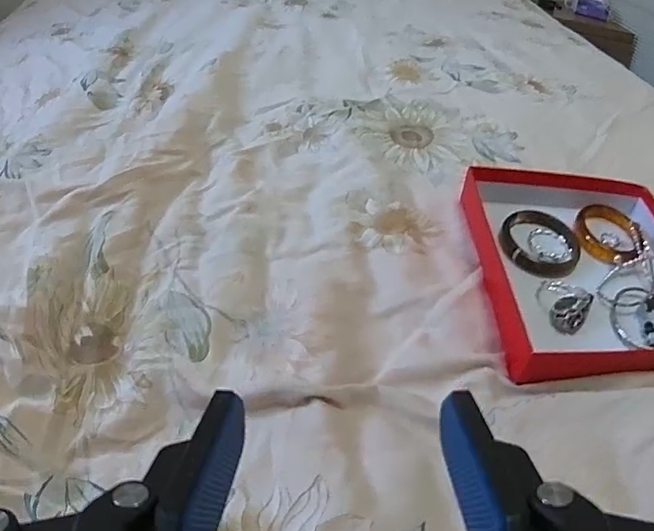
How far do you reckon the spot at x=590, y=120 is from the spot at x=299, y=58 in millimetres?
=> 433 millimetres
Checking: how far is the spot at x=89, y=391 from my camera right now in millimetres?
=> 292 millimetres
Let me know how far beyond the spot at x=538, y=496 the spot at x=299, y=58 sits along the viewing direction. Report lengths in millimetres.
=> 620 millimetres
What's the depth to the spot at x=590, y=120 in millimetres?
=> 578 millimetres
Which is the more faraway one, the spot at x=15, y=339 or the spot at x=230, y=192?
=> The spot at x=230, y=192
